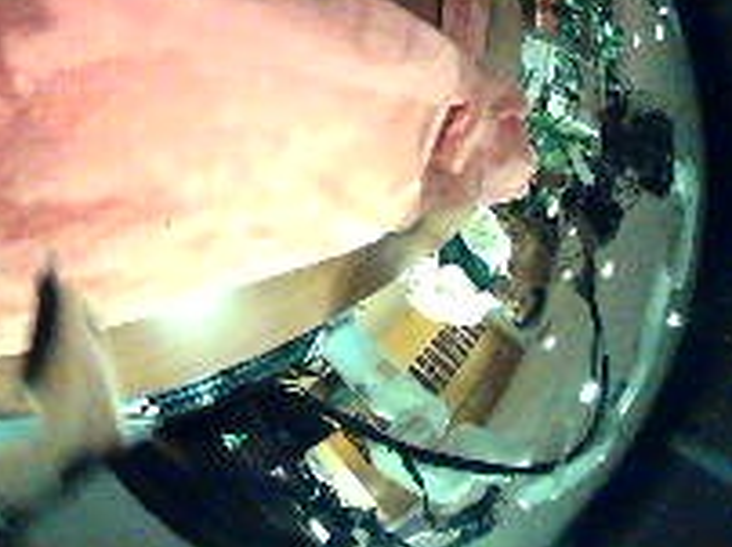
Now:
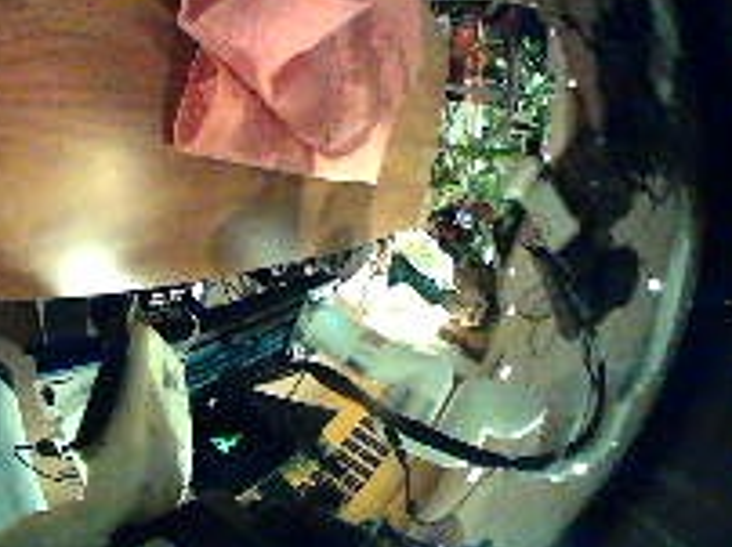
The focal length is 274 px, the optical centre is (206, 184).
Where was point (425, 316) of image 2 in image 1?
[472, 302]
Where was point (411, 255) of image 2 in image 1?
[466, 234]
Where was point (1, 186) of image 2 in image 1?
out of view
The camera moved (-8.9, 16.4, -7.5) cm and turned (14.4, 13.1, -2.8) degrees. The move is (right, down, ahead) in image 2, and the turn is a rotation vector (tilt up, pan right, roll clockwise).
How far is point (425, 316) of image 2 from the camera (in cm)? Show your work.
Match in image 1: (472, 302)
Lens distortion: too large to triangulate
Depth by eye: about 93.2 cm
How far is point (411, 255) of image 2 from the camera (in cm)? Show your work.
Match in image 1: (466, 234)
Lens distortion: too large to triangulate
Depth by eye: about 111.7 cm
